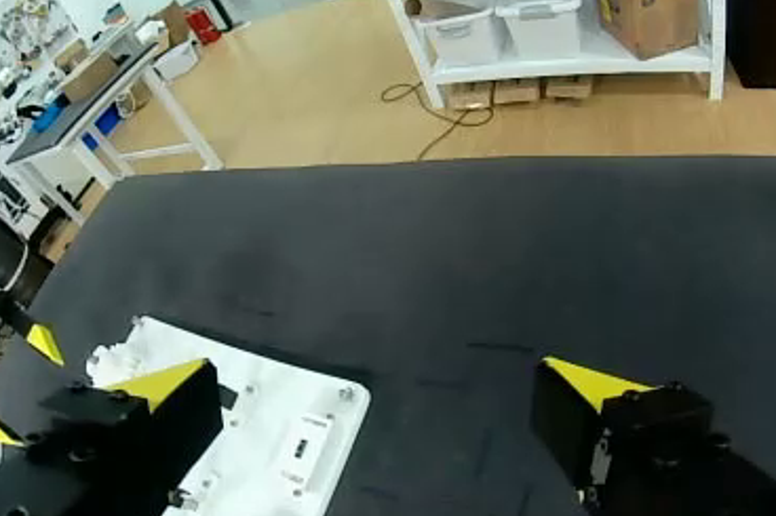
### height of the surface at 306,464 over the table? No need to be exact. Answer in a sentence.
It's 26 millimeters up.

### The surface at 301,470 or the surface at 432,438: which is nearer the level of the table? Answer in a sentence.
It's the surface at 432,438.

